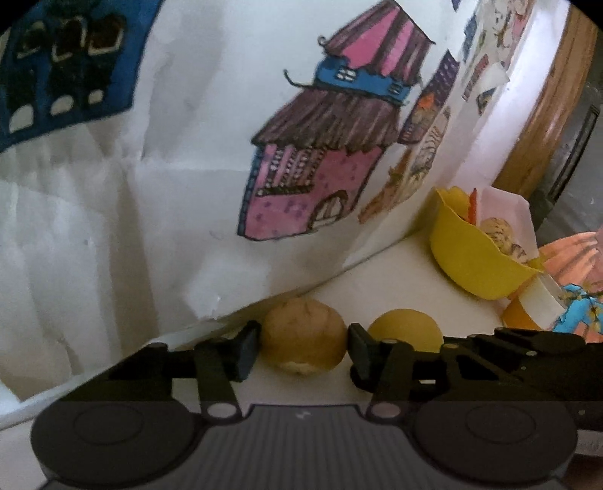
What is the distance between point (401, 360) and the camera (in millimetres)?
87

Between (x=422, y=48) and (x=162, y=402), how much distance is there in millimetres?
155

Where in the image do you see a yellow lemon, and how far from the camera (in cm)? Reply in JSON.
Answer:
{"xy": [405, 326], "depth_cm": 16.7}

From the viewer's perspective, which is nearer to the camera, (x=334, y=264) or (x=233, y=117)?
(x=233, y=117)

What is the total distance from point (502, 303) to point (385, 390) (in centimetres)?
46.9

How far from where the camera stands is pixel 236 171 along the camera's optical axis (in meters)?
0.084

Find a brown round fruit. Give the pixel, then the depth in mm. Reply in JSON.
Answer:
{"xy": [303, 336], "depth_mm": 130}

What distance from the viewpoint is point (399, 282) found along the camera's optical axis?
306 mm

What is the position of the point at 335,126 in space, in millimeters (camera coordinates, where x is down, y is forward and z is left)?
(-51, 96, -12)

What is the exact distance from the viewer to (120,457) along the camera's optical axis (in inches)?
1.42

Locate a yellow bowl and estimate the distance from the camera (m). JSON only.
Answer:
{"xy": [471, 264], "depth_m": 0.318}

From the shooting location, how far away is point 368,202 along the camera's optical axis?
156 millimetres

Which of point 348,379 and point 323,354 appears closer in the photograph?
point 323,354

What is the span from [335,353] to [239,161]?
0.326 ft

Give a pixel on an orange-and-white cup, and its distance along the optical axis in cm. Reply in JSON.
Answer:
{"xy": [528, 313], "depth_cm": 30.6}

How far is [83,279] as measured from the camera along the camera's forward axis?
0.062 metres

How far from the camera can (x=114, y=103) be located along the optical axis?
0.146ft

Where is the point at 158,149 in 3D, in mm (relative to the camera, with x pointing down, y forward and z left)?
(-29, 61, 37)

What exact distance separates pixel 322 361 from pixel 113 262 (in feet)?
0.338

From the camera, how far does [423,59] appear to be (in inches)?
3.60

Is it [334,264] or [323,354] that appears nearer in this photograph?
[323,354]

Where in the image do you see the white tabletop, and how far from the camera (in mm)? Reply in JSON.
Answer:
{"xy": [396, 271], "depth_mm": 321}
